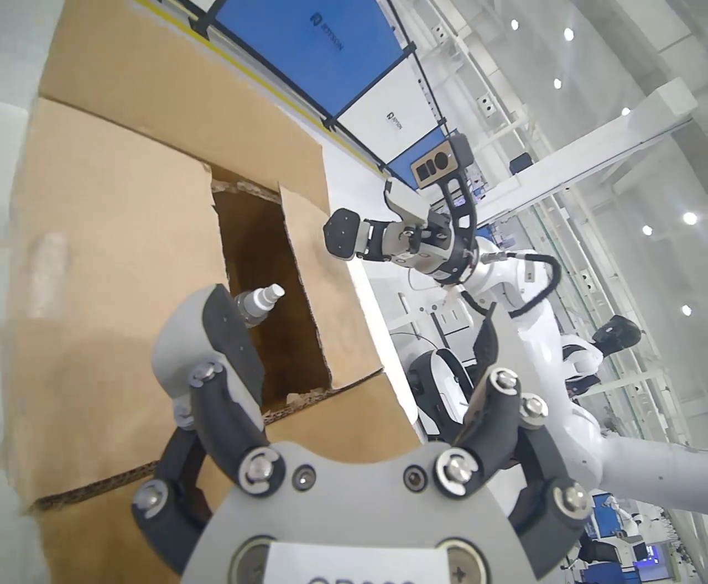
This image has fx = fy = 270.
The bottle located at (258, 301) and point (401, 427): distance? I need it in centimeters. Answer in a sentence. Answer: The 3D distance between the bottle located at (258, 301) and point (401, 427) comes to 21.4cm.
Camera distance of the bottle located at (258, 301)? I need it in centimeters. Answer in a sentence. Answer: The estimated depth of the bottle located at (258, 301) from the camera is 27.5cm.
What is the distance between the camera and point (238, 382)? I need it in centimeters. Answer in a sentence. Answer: In this image, the depth of point (238, 382) is roughly 8.3cm.
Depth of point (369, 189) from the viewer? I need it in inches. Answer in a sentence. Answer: Relative to the camera, point (369, 189) sits at a depth of 133.5in.
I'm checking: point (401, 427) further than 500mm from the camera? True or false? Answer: False.
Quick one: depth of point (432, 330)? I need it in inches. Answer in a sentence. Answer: From the lens, point (432, 330) is about 115.9in away.
